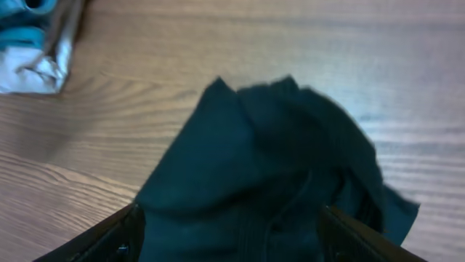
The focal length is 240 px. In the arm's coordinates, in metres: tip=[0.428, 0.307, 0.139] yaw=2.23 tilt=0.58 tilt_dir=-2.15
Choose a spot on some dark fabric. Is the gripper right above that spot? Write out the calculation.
Dark fabric: pixel (270, 156)
Spot straight below the gripper: (261, 182)
Error right in the picture ≈ 0.009 m
Error up in the picture ≈ 0.026 m
Picture right, in the arm's axes = (cos(yaw), sin(yaw)) = (cos(2.23), sin(2.23)) = (-0.612, 0.790)
Picture up, in the arm's axes = (-sin(yaw), cos(yaw)) = (-0.790, -0.612)
Move = error right × picture right + error up × picture up = 0.009 × (-0.612, 0.790) + 0.026 × (-0.790, -0.612) = (-0.026, -0.009) m
Goal = tip + move = (0.428, 0.307) + (-0.026, -0.009) = (0.402, 0.298) m
Length of the move = √((-0.026)² + (-0.009)²) = 0.028 m
Lined up (within 0.02 m)? 0.028 ≥ 0.02, so no
